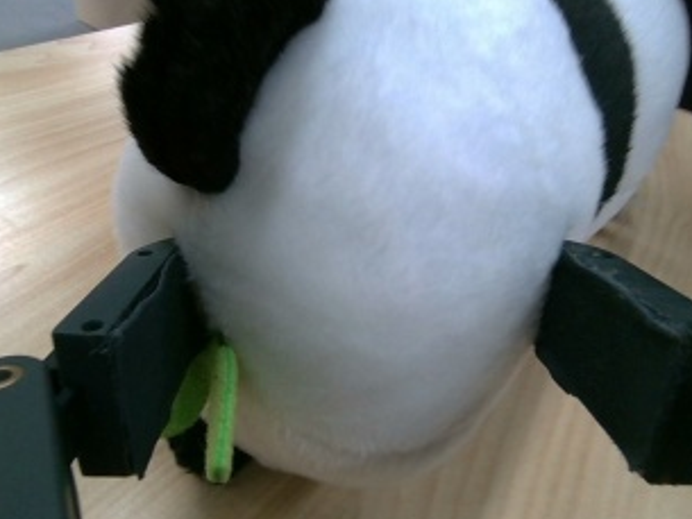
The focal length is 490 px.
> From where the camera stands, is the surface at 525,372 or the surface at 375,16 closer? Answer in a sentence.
Looking at the surface at 525,372 and the surface at 375,16, what sits nearer the lens is the surface at 375,16.
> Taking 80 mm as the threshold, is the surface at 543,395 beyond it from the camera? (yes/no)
Yes.
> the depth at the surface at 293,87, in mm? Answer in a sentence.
The distance from the camera to the surface at 293,87 is 88 mm.
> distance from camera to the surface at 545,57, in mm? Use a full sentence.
The distance between the camera and the surface at 545,57 comes out to 76 mm.
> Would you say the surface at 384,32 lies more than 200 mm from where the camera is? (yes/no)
No.
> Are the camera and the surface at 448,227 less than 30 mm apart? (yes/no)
No.
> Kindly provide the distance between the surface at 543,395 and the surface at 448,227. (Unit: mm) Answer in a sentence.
A straight line from the surface at 543,395 to the surface at 448,227 would be 139 mm long.
